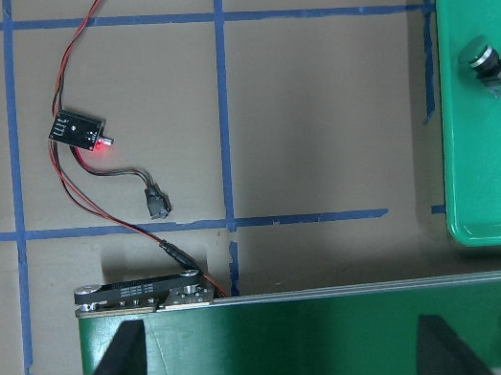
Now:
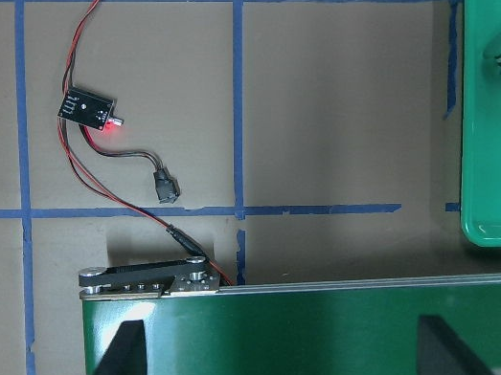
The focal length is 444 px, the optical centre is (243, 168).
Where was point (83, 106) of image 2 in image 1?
[73, 128]
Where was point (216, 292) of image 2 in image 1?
[211, 303]
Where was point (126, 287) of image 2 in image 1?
[122, 303]
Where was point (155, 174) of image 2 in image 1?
[146, 191]
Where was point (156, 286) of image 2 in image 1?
[151, 301]
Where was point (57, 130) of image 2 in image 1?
[49, 152]
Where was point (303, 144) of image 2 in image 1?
[289, 155]
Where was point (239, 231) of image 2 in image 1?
[232, 243]
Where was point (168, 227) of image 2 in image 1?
[160, 242]
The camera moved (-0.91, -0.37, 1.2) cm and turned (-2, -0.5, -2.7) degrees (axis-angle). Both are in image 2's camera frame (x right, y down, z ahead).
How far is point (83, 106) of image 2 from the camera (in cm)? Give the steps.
In image 1: (73, 128)
Lens distortion: small
Without the rotation = (73, 128) rotated by (2, 0.5, 2.7) degrees = (79, 105)
Disparity in x = 79 - 83 = -4 px, too small to triangulate
Depth by eye ≈ 47.7 cm
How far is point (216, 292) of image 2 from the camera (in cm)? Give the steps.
In image 1: (211, 303)
Lens distortion: small
Without the rotation = (211, 303) rotated by (2, 0.5, 2.7) degrees = (209, 285)
Disparity in x = 209 - 216 = -7 px, too small to triangulate
Depth by eye ≈ 43.8 cm
